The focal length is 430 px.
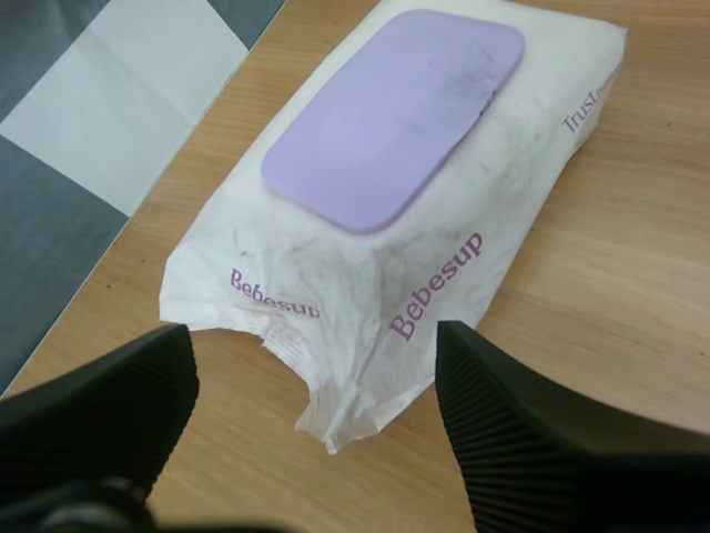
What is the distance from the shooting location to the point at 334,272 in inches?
6.06

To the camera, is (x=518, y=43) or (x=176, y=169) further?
(x=176, y=169)

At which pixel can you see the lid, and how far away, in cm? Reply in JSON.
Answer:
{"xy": [395, 112], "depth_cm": 16.8}

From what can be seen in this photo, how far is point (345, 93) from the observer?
7.12 inches

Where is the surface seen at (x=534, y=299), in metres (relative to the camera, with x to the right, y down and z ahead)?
(0.080, 0.016, 0.201)

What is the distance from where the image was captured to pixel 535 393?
0.245 feet

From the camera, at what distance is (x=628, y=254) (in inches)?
7.81

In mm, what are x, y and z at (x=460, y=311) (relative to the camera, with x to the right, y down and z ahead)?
(39, 19, 173)

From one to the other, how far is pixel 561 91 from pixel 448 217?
0.233 ft

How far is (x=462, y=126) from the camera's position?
0.159m

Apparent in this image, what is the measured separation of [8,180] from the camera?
0.759 ft

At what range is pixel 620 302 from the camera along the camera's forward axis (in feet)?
0.626

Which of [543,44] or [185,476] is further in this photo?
[185,476]

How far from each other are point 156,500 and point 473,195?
0.197 meters

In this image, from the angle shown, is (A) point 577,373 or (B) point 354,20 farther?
(B) point 354,20

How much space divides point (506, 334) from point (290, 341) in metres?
0.098

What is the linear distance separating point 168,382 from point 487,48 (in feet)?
0.545

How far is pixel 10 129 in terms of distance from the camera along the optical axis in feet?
0.751
